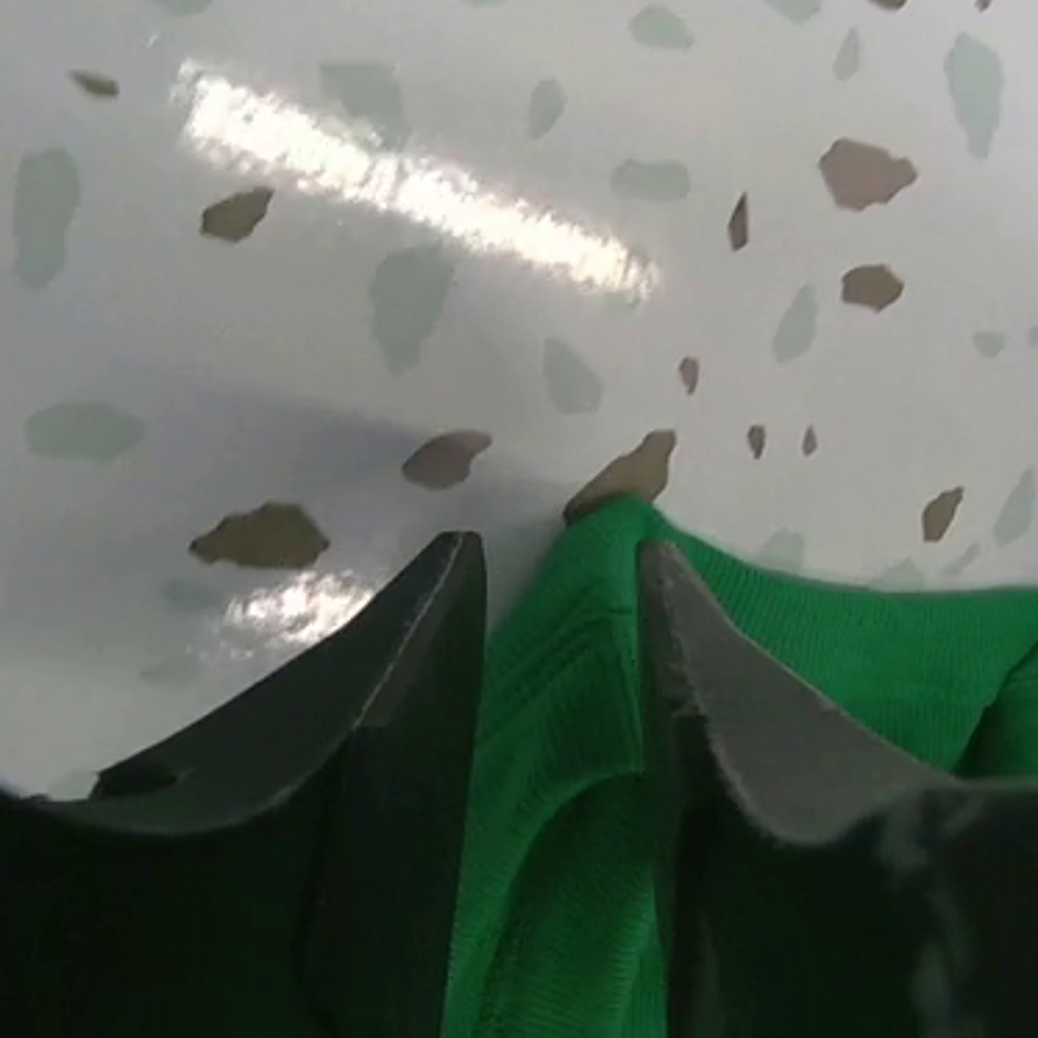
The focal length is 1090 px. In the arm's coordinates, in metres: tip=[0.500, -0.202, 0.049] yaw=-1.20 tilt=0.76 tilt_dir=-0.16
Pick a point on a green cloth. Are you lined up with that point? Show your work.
Green cloth: at (947, 674)
Spot straight below the gripper: (483, 499)
Gap right in the image: about 0.099 m
Gap up in the image: about -0.050 m
Image right, in the arm's axes = (cos(yaw), sin(yaw)) = (cos(-1.20), sin(-1.20)) = (0.362, -0.932)
Image up, in the arm's axes = (-sin(yaw), cos(yaw)) = (0.932, 0.362)
Move = gap right * image right + gap up * image up = 0.099 * (0.362, -0.932) + (-0.050) * (0.932, 0.362) = (-0.011, -0.110) m
Target = tip + move = (0.500, -0.202) + (-0.011, -0.110) = (0.489, -0.312) m
Length of the move = sqrt((-0.011)^2 + (-0.110)^2) = 0.111 m
Lined up (within 0.02 m)? 0.111 >= 0.02, so no
